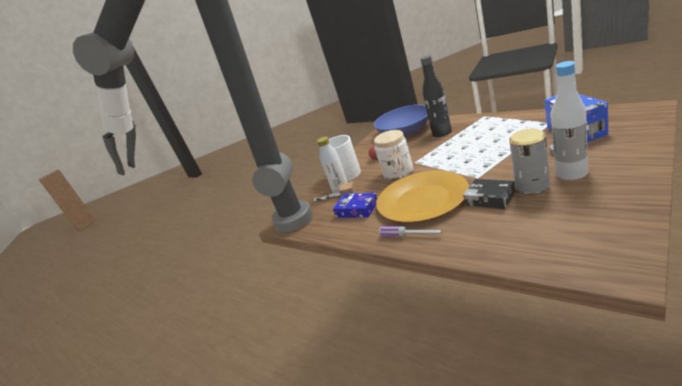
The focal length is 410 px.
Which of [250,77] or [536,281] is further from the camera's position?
[250,77]

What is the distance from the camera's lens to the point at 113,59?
81.8cm

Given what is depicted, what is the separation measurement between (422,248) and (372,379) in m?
0.81

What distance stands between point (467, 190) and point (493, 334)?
768 millimetres

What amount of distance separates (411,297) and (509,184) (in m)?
0.94

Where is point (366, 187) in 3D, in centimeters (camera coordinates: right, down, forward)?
(6.7, -1.4, 108.0)

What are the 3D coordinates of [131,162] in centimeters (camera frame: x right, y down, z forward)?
(-53.2, -7.9, 103.4)

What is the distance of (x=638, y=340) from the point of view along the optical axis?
1226 millimetres

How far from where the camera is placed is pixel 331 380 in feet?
4.74

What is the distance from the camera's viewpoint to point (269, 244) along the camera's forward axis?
7.799 ft

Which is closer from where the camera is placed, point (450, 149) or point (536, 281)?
point (536, 281)

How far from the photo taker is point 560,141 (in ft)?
2.63

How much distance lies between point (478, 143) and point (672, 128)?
1.339ft

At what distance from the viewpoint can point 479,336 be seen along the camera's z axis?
4.625 feet

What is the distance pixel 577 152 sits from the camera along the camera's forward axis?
2.621 ft

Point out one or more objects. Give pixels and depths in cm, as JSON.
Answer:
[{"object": "screwdriver", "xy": [402, 232], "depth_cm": 83.2}, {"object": "jar", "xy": [393, 154], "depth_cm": 102.3}, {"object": "bottle", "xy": [569, 126], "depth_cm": 77.6}, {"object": "box", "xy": [490, 193], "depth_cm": 83.1}]

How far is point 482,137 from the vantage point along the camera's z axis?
43.89 inches

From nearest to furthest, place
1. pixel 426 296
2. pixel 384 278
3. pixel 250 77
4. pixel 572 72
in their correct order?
pixel 572 72 < pixel 250 77 < pixel 426 296 < pixel 384 278
